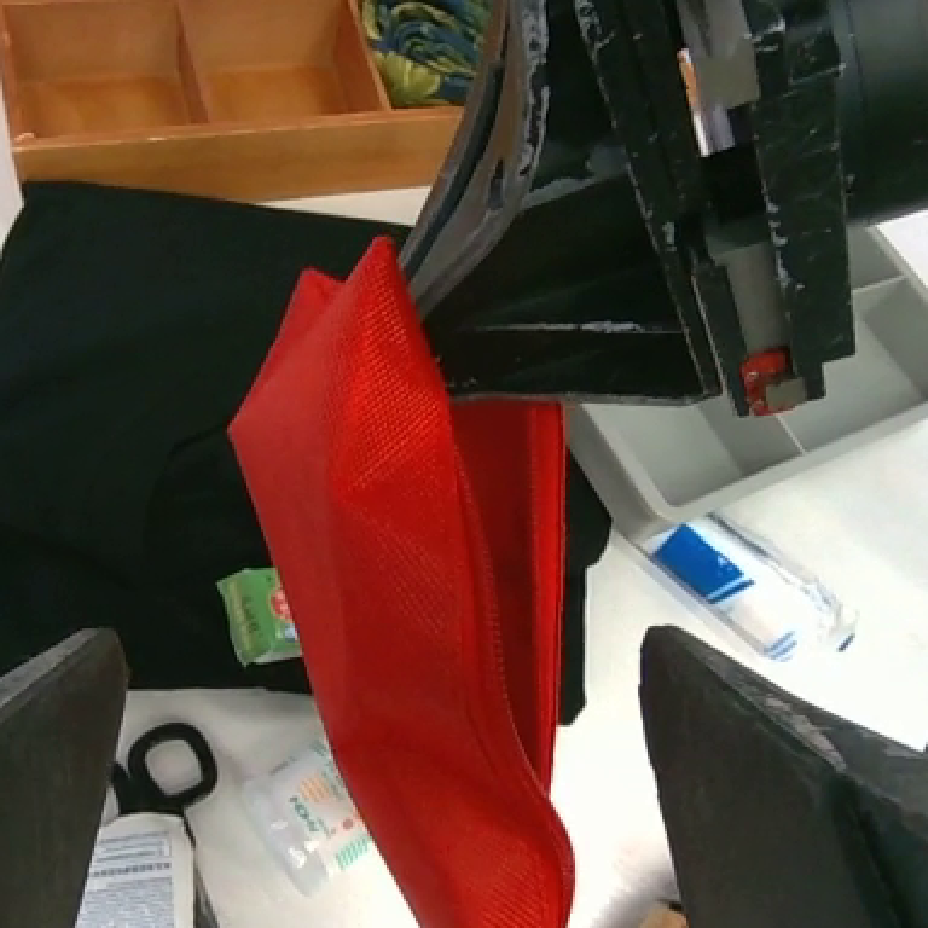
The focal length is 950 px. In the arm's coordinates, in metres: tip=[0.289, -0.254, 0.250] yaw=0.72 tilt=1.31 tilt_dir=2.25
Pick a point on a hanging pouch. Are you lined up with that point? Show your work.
Hanging pouch: at (426, 648)
Where the gripper would land, going straight down: (354, 695)
Offset right in the picture ≈ 0.011 m
Offset up in the picture ≈ 0.005 m
Picture right, in the arm's axes = (cos(yaw), sin(yaw)) = (cos(0.72), sin(0.72)) = (0.752, 0.659)
Picture up, in the arm's axes = (-sin(yaw), cos(yaw)) = (-0.659, 0.752)
Move = offset right * picture right + offset up * picture up = 0.011 * (0.752, 0.659) + 0.005 * (-0.659, 0.752) = (0.005, 0.011) m
Goal = tip + move = (0.289, -0.254) + (0.005, 0.011) = (0.294, -0.243) m
Distance to move = sqrt(0.005^2 + 0.011^2) = 0.012 m
Lined up (within 0.02 m)? 0.012 < 0.02, so yes
